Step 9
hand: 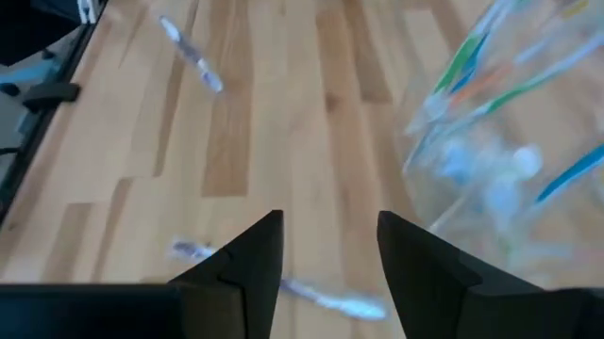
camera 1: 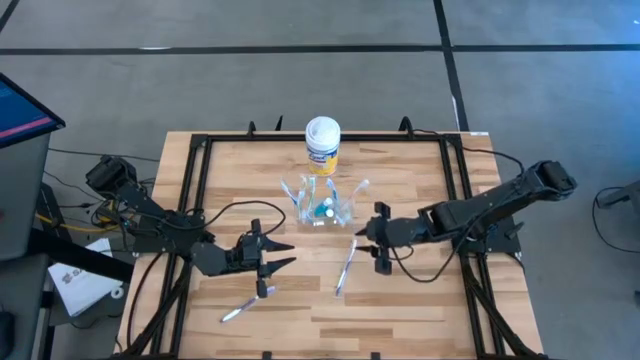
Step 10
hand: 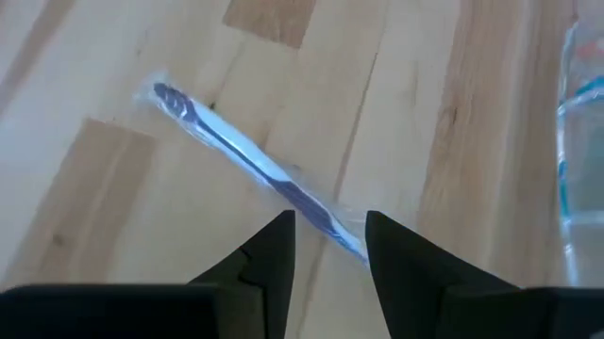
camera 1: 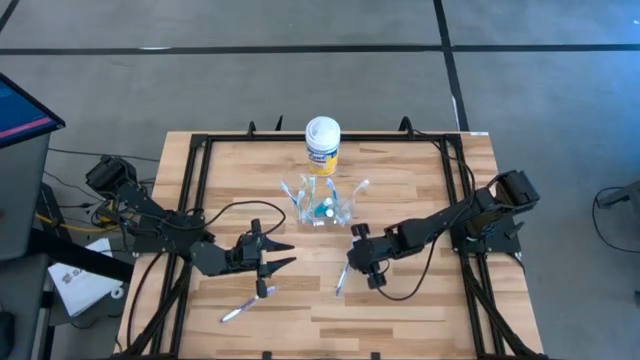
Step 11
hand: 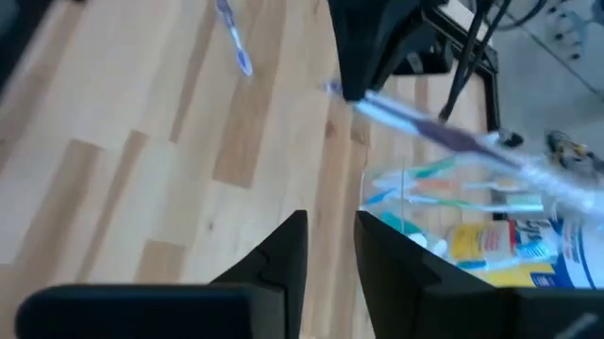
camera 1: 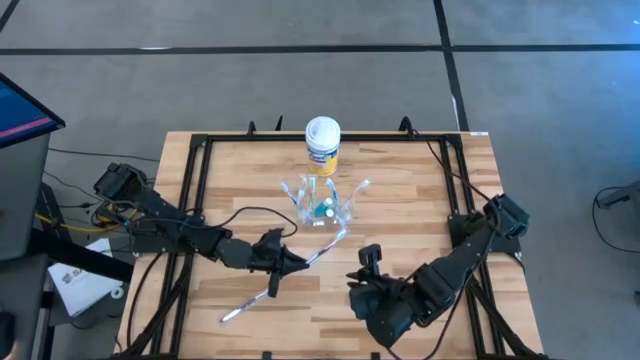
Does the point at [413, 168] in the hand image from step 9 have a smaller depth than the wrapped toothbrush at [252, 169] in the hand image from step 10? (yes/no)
no
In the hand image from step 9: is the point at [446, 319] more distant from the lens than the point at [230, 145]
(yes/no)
no
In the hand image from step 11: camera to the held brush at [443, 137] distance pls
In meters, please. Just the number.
0.165
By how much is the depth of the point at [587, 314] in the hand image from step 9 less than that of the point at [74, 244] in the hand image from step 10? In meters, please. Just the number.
0.105
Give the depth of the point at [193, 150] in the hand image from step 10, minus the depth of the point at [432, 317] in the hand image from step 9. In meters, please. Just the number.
0.085
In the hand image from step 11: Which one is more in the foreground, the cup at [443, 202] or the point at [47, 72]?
point at [47, 72]
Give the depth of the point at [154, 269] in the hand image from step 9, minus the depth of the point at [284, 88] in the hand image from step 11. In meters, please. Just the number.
-0.141
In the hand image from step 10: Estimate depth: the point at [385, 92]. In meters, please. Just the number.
0.174
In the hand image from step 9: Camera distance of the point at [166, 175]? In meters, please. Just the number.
0.316
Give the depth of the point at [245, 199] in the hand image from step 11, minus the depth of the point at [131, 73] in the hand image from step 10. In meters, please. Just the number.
0.187
